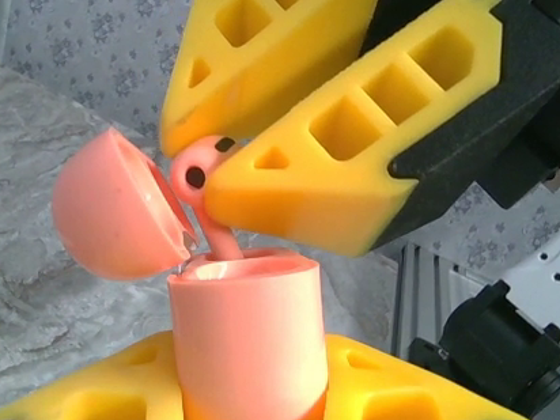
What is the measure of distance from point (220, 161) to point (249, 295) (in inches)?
1.84

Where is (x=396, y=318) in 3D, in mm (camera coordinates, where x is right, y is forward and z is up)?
(131, 626, -123)

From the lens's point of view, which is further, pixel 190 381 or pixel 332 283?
pixel 332 283

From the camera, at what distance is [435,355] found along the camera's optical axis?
55.7 centimetres

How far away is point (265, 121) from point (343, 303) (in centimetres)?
49.9

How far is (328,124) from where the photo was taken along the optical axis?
0.103 m

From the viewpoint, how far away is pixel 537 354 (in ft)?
1.353

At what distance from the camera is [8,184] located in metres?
0.544

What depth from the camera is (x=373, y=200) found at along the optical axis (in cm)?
9.6

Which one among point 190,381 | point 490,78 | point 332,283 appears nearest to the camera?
point 190,381

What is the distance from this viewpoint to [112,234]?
66 mm

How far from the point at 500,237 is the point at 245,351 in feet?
2.473

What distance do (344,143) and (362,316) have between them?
51.9 centimetres

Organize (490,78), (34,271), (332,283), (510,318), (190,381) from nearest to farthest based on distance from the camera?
1. (190,381)
2. (490,78)
3. (510,318)
4. (34,271)
5. (332,283)

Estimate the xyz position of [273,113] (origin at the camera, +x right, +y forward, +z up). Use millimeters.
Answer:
(-2, 129, 23)

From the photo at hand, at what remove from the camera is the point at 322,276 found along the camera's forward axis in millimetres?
634

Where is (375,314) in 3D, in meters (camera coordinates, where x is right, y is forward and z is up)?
(0.106, 0.615, -0.116)

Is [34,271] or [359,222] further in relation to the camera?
[34,271]

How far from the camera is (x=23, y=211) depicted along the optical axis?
521mm

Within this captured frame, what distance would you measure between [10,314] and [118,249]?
16.16 inches

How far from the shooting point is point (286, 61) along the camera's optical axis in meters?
0.114

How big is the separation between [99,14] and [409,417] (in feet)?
2.656

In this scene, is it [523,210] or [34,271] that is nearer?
[34,271]
